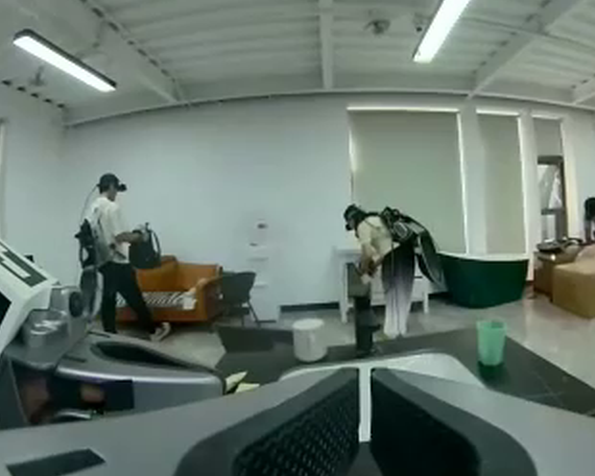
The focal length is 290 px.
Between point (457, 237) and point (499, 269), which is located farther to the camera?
point (457, 237)

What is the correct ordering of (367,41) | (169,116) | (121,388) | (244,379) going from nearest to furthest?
(121,388) → (244,379) → (367,41) → (169,116)

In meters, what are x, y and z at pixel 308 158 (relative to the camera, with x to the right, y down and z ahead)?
(0.108, -0.976, 3.508)

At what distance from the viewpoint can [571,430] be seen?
0.188 ft

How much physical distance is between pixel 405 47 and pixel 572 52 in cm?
201.7

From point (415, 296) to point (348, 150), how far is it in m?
1.95

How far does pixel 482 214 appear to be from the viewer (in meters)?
3.34

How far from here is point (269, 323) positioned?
3.27m

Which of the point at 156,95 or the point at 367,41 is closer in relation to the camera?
the point at 367,41

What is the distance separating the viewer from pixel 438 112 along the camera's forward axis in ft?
11.07

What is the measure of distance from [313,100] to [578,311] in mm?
3924

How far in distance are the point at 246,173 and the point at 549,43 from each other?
381.9cm

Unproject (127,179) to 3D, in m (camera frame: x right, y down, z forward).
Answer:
(-2.261, -0.734, 3.696)

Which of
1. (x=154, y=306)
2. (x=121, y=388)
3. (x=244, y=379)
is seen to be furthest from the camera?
(x=154, y=306)

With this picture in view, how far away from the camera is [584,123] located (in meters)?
2.93

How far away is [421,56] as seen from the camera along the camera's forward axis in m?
2.17

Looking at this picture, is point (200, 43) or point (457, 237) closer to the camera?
point (200, 43)

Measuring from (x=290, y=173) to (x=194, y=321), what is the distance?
206.7cm

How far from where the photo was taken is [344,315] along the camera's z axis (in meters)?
3.07

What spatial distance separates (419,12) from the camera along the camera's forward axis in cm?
194.1

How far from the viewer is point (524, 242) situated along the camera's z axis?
3.36 meters

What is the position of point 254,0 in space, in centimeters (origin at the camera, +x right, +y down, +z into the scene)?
(-44.3, -187.8, 197.1)

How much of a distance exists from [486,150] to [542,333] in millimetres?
2594
